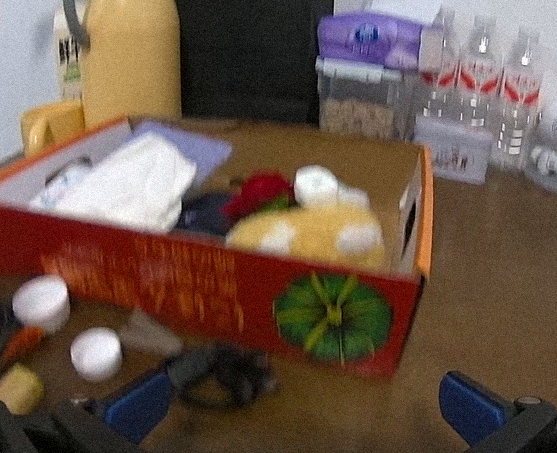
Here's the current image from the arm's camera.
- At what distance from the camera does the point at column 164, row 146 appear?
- 30.0cm.
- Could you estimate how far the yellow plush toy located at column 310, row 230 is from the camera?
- 24.6cm.
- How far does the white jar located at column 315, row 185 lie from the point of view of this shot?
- 26.5cm.
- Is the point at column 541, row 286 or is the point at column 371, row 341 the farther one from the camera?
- The point at column 541, row 286.
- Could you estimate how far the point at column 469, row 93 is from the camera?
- 52.4cm.
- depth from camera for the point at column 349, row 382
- 20.8cm.
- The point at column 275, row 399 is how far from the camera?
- 19.7cm.
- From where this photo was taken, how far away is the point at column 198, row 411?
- 18.9cm.
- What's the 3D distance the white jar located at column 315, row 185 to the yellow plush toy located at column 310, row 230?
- 3.5cm.
